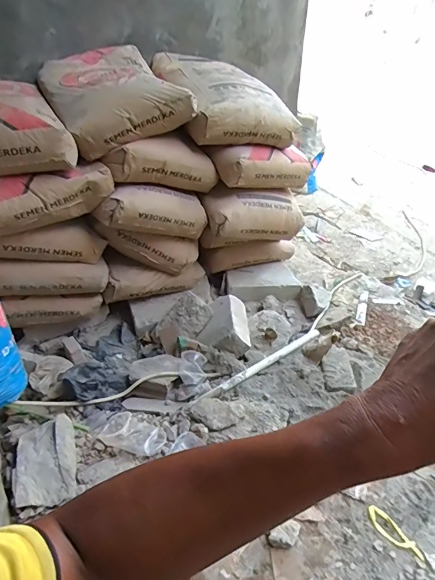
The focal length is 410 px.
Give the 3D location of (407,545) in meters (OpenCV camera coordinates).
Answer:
(0.368, 0.495, 0.791)

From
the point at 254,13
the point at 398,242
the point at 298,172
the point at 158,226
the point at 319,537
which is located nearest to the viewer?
the point at 319,537

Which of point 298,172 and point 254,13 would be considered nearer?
point 298,172

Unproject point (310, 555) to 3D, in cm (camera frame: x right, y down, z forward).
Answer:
(17.4, 49.7, 76.4)

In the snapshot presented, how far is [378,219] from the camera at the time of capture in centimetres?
224.5

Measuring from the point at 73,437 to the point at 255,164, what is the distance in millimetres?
906

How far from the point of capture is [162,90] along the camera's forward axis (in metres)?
1.08

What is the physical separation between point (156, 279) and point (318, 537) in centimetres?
86.7

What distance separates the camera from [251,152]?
125.2 cm

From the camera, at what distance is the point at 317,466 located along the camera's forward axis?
24.4cm

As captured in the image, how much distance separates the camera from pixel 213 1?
1462mm

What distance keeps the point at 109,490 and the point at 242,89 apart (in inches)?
49.34

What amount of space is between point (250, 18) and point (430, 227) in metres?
1.37

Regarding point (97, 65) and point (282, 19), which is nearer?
point (97, 65)

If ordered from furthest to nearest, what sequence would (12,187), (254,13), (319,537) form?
(254,13)
(12,187)
(319,537)

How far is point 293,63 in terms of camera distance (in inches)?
68.59

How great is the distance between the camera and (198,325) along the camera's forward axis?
1.27m

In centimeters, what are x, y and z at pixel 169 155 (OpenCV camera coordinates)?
(-13.6, -38.3, 116.3)

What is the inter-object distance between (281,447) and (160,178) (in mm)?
1046

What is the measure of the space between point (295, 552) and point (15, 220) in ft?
3.13

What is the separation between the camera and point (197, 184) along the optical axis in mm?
1265

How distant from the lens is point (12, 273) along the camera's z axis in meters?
1.11

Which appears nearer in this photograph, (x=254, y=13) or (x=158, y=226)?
(x=158, y=226)
